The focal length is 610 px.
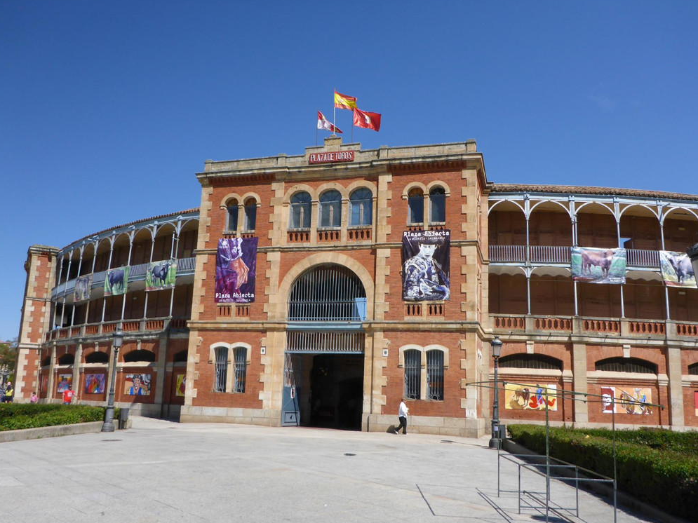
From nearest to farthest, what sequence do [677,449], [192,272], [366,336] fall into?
[677,449]
[366,336]
[192,272]

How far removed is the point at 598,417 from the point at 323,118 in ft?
61.8

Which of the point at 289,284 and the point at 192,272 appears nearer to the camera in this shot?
the point at 289,284

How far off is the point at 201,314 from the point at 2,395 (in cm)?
2974

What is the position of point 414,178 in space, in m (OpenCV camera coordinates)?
(2.91, -3.71, 27.02)

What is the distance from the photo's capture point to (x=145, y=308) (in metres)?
35.8

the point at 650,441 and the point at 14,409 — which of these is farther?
the point at 14,409

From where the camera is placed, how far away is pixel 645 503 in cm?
1068

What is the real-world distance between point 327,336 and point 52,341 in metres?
26.3

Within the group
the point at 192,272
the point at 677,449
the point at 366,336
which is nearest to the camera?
the point at 677,449

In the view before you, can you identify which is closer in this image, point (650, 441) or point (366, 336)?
point (650, 441)

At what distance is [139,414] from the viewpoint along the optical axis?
111 ft

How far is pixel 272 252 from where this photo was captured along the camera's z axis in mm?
28123

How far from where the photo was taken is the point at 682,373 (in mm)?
27744

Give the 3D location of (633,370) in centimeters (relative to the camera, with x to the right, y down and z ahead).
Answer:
(1330, 509, 2827)

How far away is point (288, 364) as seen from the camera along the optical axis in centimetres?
2758

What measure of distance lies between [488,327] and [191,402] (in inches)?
566

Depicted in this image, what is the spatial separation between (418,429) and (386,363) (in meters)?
2.98

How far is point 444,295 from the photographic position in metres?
25.5

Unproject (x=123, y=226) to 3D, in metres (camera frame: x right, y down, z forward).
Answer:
(-14.39, -2.22, 38.68)

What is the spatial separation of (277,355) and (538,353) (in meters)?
12.2

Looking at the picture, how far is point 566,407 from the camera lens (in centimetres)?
2773

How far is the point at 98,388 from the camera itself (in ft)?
122
